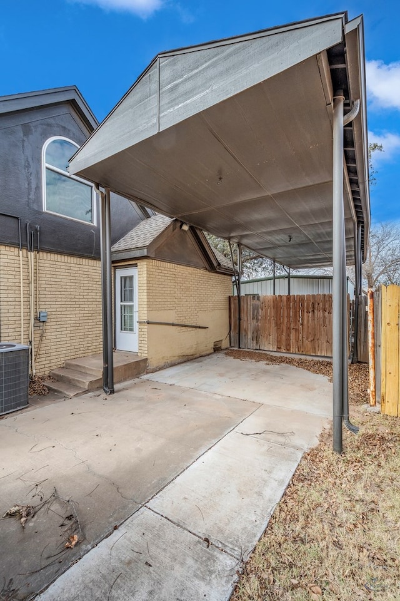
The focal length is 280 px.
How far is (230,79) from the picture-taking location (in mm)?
3062

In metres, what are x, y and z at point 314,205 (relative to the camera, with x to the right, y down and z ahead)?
(2.54, -2.10, 6.21)

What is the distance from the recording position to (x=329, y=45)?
2.51 m

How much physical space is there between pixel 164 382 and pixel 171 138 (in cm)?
454

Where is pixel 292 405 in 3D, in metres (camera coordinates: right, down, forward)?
(1.55, 1.74, 4.67)

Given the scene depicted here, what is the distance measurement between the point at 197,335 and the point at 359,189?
560 cm

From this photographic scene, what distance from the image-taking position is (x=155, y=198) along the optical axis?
5945 millimetres

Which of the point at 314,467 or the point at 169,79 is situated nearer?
the point at 314,467

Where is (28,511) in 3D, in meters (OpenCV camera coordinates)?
(-1.40, 1.73, 2.29)

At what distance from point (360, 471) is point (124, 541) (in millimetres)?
2277

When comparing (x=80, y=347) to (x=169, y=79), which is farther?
(x=80, y=347)

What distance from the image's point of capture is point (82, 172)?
472cm

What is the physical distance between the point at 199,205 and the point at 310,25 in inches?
153

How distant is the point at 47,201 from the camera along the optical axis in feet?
20.3

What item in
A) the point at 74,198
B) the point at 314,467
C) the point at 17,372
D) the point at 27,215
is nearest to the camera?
the point at 314,467

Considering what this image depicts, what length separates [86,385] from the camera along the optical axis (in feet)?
17.5

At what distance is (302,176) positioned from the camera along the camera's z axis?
195 inches

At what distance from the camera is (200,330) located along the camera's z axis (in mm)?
8883

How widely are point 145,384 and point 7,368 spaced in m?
2.49

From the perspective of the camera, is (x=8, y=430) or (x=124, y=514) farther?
(x=8, y=430)

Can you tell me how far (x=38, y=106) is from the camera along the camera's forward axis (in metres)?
5.93

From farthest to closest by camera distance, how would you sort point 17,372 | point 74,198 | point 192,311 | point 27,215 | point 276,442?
1. point 192,311
2. point 74,198
3. point 27,215
4. point 17,372
5. point 276,442

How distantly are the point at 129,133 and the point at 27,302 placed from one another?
3.86 metres
